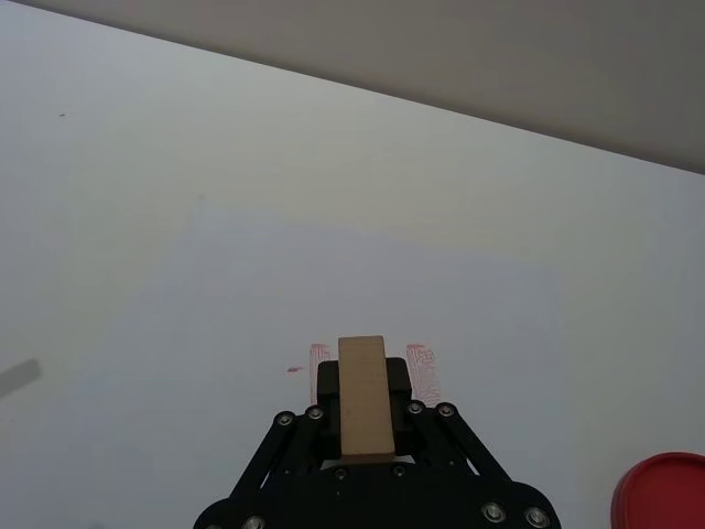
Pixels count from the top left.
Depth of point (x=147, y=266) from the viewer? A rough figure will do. Maybe 216 millimeters.
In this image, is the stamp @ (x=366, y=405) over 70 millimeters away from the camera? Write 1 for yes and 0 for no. 1
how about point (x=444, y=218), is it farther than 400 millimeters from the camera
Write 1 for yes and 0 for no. 0
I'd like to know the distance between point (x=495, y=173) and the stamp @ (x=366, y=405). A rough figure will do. That's roughly 167 millimeters.
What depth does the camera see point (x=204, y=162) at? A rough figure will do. The camera is 260 millimeters from point (x=204, y=162).
